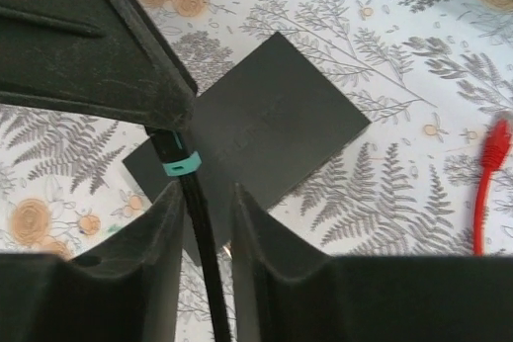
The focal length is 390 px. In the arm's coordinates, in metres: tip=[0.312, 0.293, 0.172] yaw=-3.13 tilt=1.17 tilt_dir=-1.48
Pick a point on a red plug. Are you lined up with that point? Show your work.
Red plug: pixel (497, 145)
Where the gripper would land if it went straight down: (207, 189)
Error right in the picture ~ 0.170 m
Error up in the picture ~ 0.046 m
Picture right, in the arm's axes = (cos(yaw), sin(yaw)) = (cos(-3.13), sin(-3.13)) = (-1.000, -0.012)
Picture up, in the arm's axes = (-sin(yaw), cos(yaw)) = (0.012, -1.000)
Move = error right * picture right + error up * picture up = 0.170 * (-1.000, -0.012) + 0.046 * (0.012, -1.000) = (-0.169, -0.048) m
Goal = tip + move = (0.312, 0.293) + (-0.169, -0.048) = (0.143, 0.245) m
Distance to move = sqrt((-0.169)**2 + (-0.048)**2) = 0.176 m
Lined up (within 0.02 m)? 0.176 >= 0.02, so no
